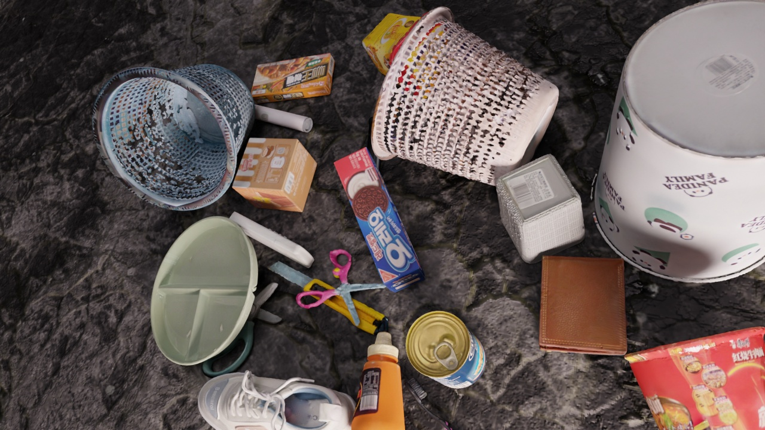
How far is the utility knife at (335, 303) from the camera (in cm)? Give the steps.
Edges: (271, 264), (387, 328)
Actual span across the view ≈ 19.5 cm
Span in pixels = √((387 − 271)² + (328 − 264)²) = 132 px
Focal length ≈ 550 px
Depth = focal length × actual span / span in pixels = 550 × 19.5 / 132 = 81.2 cm
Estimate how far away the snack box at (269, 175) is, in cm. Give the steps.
Edges: (236, 174), (314, 174)
Actual span across the view ≈ 12.7 cm
Span in pixels = 314 − 236 = 78 px
Depth = focal length × actual span / span in pixels = 550 × 12.7 / 78 = 89.6 cm
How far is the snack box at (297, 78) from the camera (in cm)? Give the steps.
Edges: (252, 84), (333, 74)
Actual span across the view ≈ 14.9 cm
Span in pixels = √((333 − 252)² + (84 − 74)²) = 82 px
Depth = focal length × actual span / span in pixels = 550 × 14.9 / 82 = 99.9 cm
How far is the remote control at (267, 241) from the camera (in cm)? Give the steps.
Edges: (229, 216), (313, 262)
Actual span across the view ≈ 14.8 cm
Span in pixels = √((313 − 229)² + (262 − 216)²) = 96 px
Depth = focal length × actual span / span in pixels = 550 × 14.8 / 96 = 84.8 cm
